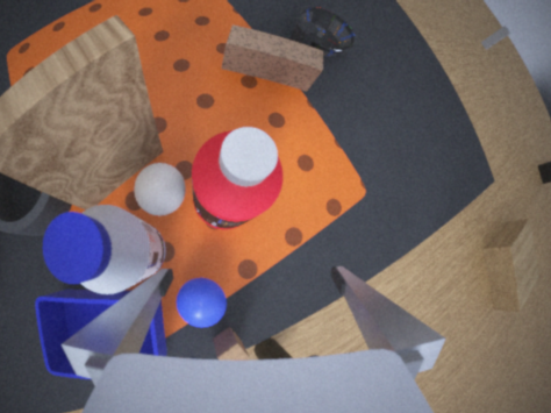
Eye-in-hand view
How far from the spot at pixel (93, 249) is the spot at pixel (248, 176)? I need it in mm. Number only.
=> 82
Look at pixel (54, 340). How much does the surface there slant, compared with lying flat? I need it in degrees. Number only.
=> 90
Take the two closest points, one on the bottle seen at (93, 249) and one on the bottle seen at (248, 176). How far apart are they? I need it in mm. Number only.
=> 39
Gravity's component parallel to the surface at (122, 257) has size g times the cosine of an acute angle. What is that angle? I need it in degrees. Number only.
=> 23
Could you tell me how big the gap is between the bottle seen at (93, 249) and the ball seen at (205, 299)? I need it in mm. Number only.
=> 26
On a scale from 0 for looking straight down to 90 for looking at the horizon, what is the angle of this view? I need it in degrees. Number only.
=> 19
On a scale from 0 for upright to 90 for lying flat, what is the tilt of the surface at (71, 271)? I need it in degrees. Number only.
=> 90
